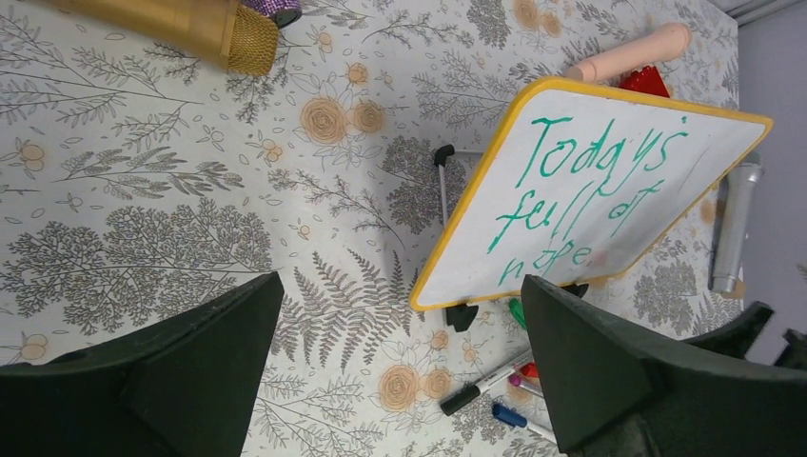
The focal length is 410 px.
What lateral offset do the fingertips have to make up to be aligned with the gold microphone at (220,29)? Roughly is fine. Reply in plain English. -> From here, 12 cm to the left.
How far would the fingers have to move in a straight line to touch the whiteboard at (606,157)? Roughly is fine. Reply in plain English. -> The fingertips are 22 cm from the whiteboard at (606,157).
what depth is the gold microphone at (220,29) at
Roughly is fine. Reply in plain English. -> 26 cm from the camera.
